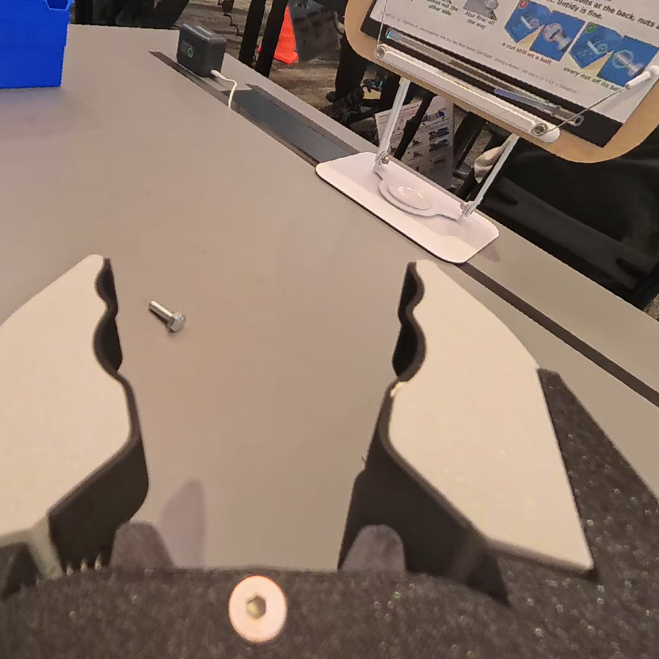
### Is it the surface at 55,222 or the surface at 369,533 that's closer to the camera?
the surface at 369,533

### Is it the surface at 392,235 or the surface at 318,315 that's closer to the camera?
the surface at 318,315

### Is it the surface at 140,306 or the surface at 604,182 that's closer to the camera?
the surface at 140,306

### how far away is the surface at 630,24 from the camera in this shot
[centimeters] Roughly is fine. Don't use digits.
forty-two centimetres

### How far apart are the surface at 369,533 and the surface at 630,24 in real space, point to point? [centimeters] Roughly is fine. Don't use digits.
fifty-three centimetres

### Please estimate how far the surface at 604,182 lies from the surface at 318,315. [centimeters] Roughly is fine. Don't use digits.
one hundred two centimetres

### From the surface at 140,306, how far is the surface at 392,235? [centimeters] Roughly is fine. Don't use digits.
thirty-two centimetres

